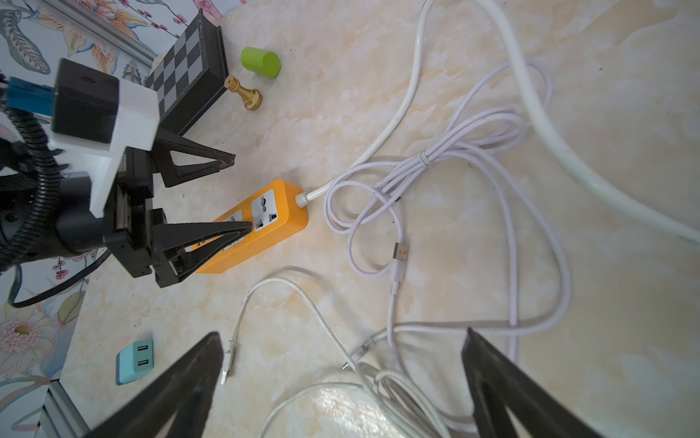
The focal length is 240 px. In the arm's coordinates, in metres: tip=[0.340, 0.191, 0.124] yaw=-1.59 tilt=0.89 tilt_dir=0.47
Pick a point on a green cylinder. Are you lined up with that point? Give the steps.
Green cylinder: pixel (261, 62)
Where the gripper would land, going straight down: (416, 320)
Error right in the picture ≈ -0.170 m
Error up in the picture ≈ 0.286 m
Picture right, in the arm's axes = (cos(yaw), sin(yaw)) = (cos(-1.59), sin(-1.59)) = (-0.019, -1.000)
Picture up, in the arm's axes = (-sin(yaw), cos(yaw)) = (1.000, -0.019)
Move = error right · picture right + error up · picture up = -0.170 · (-0.019, -1.000) + 0.286 · (1.000, -0.019) = (0.289, 0.165) m
Target = tip + move = (0.340, 0.191) + (0.289, 0.165) = (0.629, 0.356) m
Length of the move = √(0.289² + 0.165²) = 0.333 m
Lined up (within 0.02 m)? 0.333 ≥ 0.02, so no
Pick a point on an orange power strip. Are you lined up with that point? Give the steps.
Orange power strip: pixel (261, 220)
Where the gripper would land, going straight down: (416, 320)
Error right in the picture ≈ -0.139 m
Error up in the picture ≈ 0.082 m
Picture right, in the arm's axes = (cos(yaw), sin(yaw)) = (cos(-1.59), sin(-1.59)) = (-0.019, -1.000)
Picture up, in the arm's axes = (-sin(yaw), cos(yaw)) = (1.000, -0.019)
Move = error right · picture right + error up · picture up = -0.139 · (-0.019, -1.000) + 0.082 · (1.000, -0.019) = (0.085, 0.137) m
Target = tip + move = (0.340, 0.191) + (0.085, 0.137) = (0.425, 0.328) m
Length of the move = √(0.085² + 0.137²) = 0.161 m
Lined up (within 0.02 m)? 0.161 ≥ 0.02, so no
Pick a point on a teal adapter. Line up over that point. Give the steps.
Teal adapter: pixel (134, 360)
Where the gripper would land, going straight down: (416, 320)
Error right in the picture ≈ -0.382 m
Error up in the picture ≈ -0.070 m
Picture right, in the arm's axes = (cos(yaw), sin(yaw)) = (cos(-1.59), sin(-1.59)) = (-0.019, -1.000)
Picture up, in the arm's axes = (-sin(yaw), cos(yaw)) = (1.000, -0.019)
Move = error right · picture right + error up · picture up = -0.382 · (-0.019, -1.000) + (-0.070) · (1.000, -0.019) = (-0.063, 0.383) m
Target = tip + move = (0.340, 0.191) + (-0.063, 0.383) = (0.277, 0.574) m
Length of the move = √((-0.063)² + 0.383²) = 0.388 m
Already lined up (within 0.02 m)? 0.388 ≥ 0.02, so no
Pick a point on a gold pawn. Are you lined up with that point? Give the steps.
Gold pawn: pixel (244, 93)
Where the gripper would land, going straight down: (416, 320)
Error right in the picture ≈ -0.203 m
Error up in the picture ≈ 0.258 m
Picture right, in the arm's axes = (cos(yaw), sin(yaw)) = (cos(-1.59), sin(-1.59)) = (-0.019, -1.000)
Picture up, in the arm's axes = (-sin(yaw), cos(yaw)) = (1.000, -0.019)
Move = error right · picture right + error up · picture up = -0.203 · (-0.019, -1.000) + 0.258 · (1.000, -0.019) = (0.262, 0.198) m
Target = tip + move = (0.340, 0.191) + (0.262, 0.198) = (0.602, 0.389) m
Length of the move = √(0.262² + 0.198²) = 0.328 m
Lined up (within 0.02 m)? 0.328 ≥ 0.02, so no
